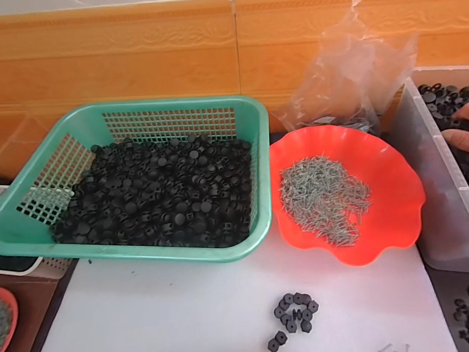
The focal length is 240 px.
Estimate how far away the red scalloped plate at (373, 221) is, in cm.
37.3
